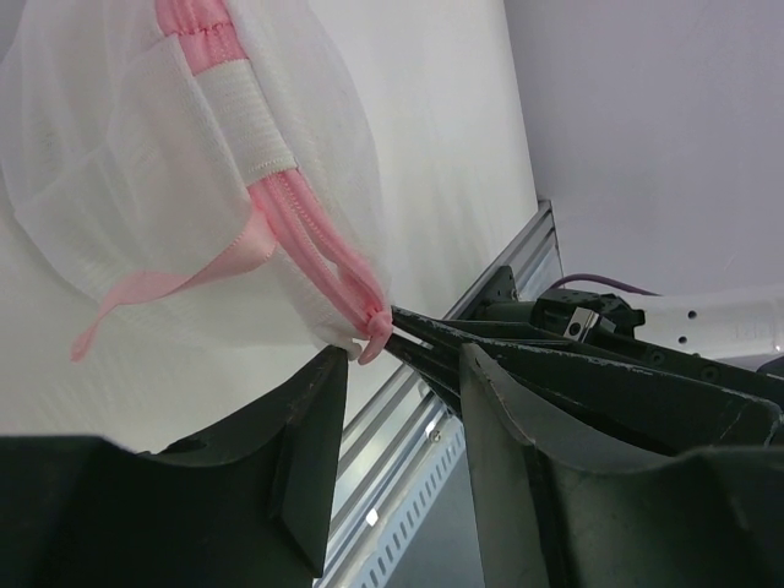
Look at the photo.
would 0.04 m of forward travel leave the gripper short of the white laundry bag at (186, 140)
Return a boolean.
false
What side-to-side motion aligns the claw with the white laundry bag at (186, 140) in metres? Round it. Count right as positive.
-0.05
